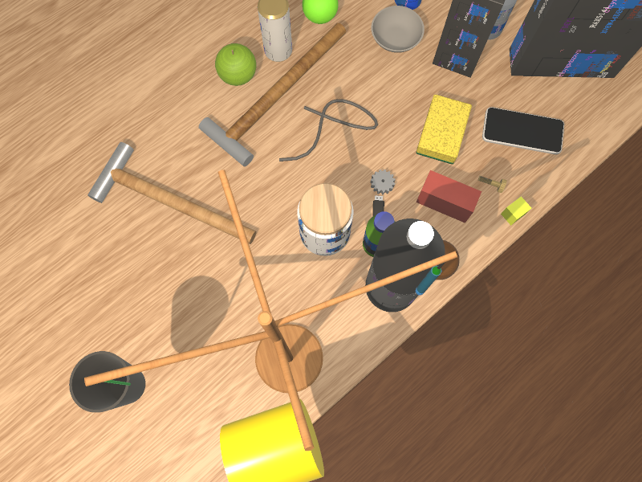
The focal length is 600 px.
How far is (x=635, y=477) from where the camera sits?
152.7cm

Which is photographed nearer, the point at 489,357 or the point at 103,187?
the point at 103,187

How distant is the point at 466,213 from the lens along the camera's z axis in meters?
0.99

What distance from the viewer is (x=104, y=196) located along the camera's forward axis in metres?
1.03

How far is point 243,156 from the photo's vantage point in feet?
3.41

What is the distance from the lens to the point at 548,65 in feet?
3.53

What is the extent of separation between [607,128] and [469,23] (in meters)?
0.33

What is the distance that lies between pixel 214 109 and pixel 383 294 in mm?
478

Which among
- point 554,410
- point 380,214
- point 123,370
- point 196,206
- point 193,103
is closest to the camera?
point 123,370

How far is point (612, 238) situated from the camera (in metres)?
1.70

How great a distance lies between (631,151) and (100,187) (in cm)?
151.5

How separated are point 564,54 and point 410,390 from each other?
92.4 cm

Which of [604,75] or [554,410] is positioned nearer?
[604,75]

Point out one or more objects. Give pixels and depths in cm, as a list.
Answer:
- phone [523, 130]: 107.4 cm
- bowl [397, 29]: 113.6 cm
- jar [325, 218]: 89.9 cm
- bolt [494, 183]: 103.7 cm

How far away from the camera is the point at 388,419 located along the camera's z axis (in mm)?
1566

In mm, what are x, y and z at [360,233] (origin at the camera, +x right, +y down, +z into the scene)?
(69, -13, 1029)

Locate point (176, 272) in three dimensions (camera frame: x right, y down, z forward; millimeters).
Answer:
(-244, 54, 1011)

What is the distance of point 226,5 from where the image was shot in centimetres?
115.6
